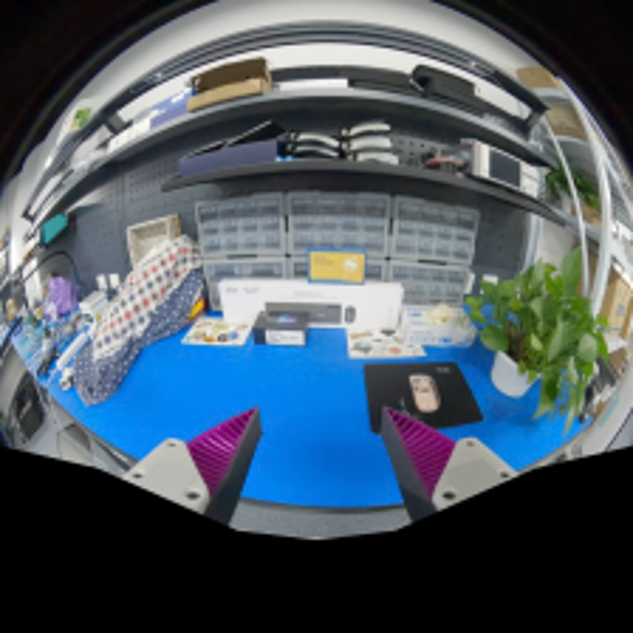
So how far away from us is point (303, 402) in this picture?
492 mm

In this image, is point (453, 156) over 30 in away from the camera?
No

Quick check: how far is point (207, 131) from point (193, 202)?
289 mm

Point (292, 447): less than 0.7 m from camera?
Yes

